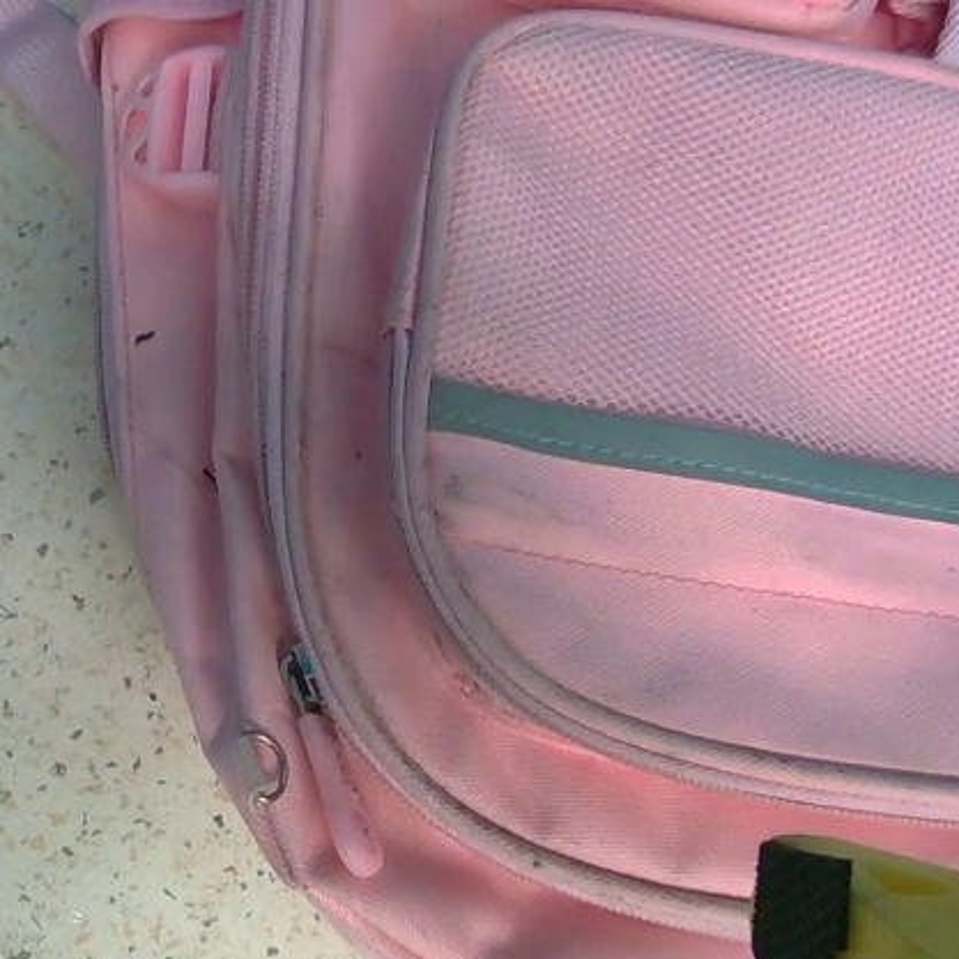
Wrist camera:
Q: Which half of a mirrored copy of this photo contains the pink strap @ (24,40), right or left?
A: right
Q: Which side edge of the image, left or right, would the pink strap @ (24,40) reach first if pushed sideways along the shortest route out?
A: left
